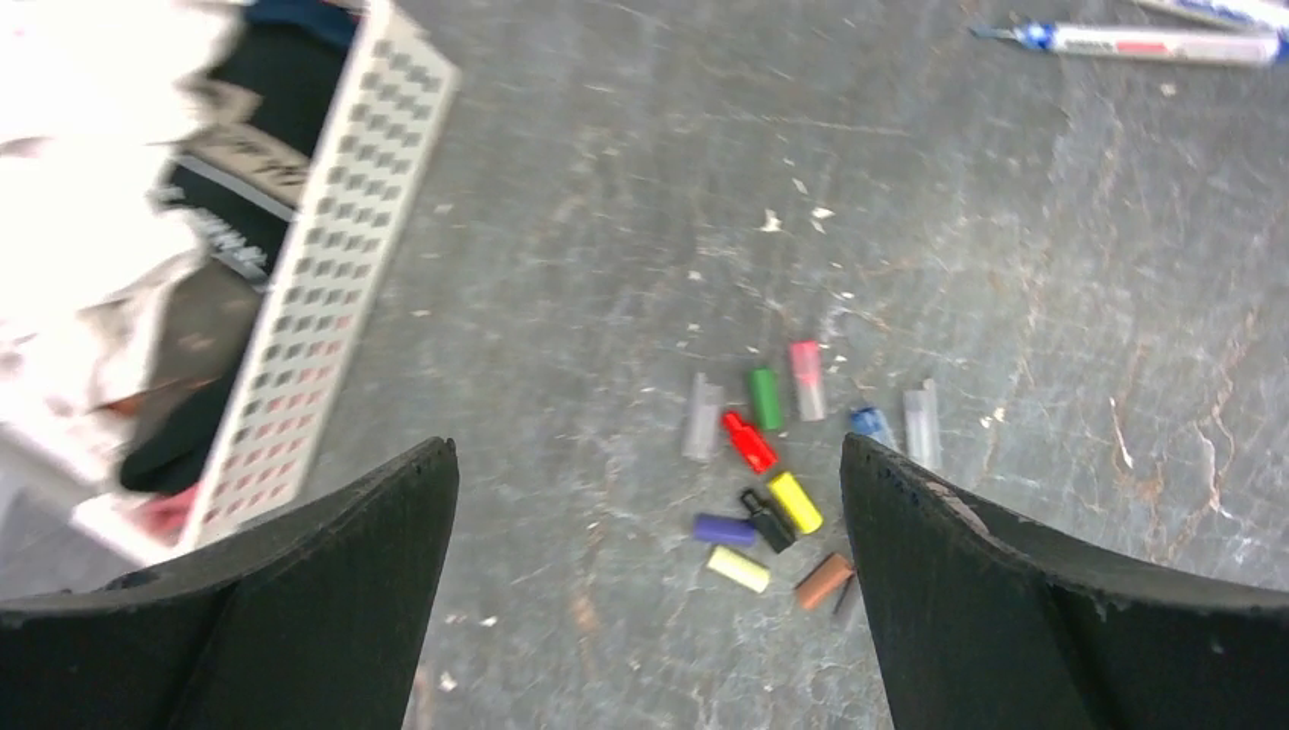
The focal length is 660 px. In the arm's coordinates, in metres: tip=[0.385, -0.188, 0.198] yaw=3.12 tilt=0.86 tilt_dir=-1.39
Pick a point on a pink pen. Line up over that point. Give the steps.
Pink pen: at (812, 409)
Going straight down, the gripper lands at: (734, 387)
Error right in the image ≈ 0.039 m
Error up in the image ≈ -0.010 m
Image right, in the arm's axes = (cos(yaw), sin(yaw)) = (cos(3.12), sin(3.12)) = (-1.000, 0.022)
Image up, in the arm's axes = (-sin(yaw), cos(yaw)) = (-0.022, -1.000)
Move = error right · image right + error up · image up = 0.039 · (-1.000, 0.022) + (-0.010) · (-0.022, -1.000) = (-0.039, 0.011) m
Goal = tip + move = (0.385, -0.188) + (-0.039, 0.011) = (0.346, -0.177) m
Distance to move = √((-0.039)² + 0.011²) = 0.041 m
Lined up before moving (within 0.02 m)? 0.041 ≥ 0.02, so no
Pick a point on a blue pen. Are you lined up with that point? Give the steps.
Blue pen: at (1143, 44)
Going straight down, the gripper lands at: (734, 387)
Error right in the image ≈ 0.180 m
Error up in the image ≈ 0.153 m
Image right, in the arm's axes = (cos(yaw), sin(yaw)) = (cos(3.12), sin(3.12)) = (-1.000, 0.022)
Image up, in the arm's axes = (-sin(yaw), cos(yaw)) = (-0.022, -1.000)
Move = error right · image right + error up · image up = 0.180 · (-1.000, 0.022) + 0.153 · (-0.022, -1.000) = (-0.183, -0.149) m
Goal = tip + move = (0.385, -0.188) + (-0.183, -0.149) = (0.202, -0.337) m
Distance to move = √((-0.183)² + (-0.149)²) = 0.236 m
Lined up (within 0.02 m)? 0.236 ≥ 0.02, so no
